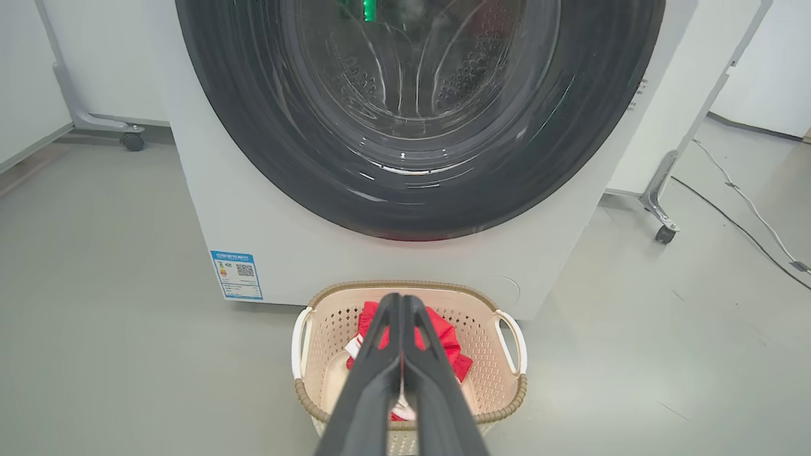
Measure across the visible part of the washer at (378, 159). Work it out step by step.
Actual size ≈ 56.5 cm
Endpoints: (181, 159), (619, 159)
Apparent size = 619 - 181 = 438 px
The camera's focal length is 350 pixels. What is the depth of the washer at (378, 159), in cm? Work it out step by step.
Distance = focal length · actual size / apparent size = 350 · 56.5 / 438 = 45.1 cm
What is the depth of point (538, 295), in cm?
61.2
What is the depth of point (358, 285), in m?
0.51
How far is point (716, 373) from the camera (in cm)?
65.6
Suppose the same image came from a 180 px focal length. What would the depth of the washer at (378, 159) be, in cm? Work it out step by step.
Distance = focal length · actual size / apparent size = 180 · 56.5 / 438 = 23.2 cm
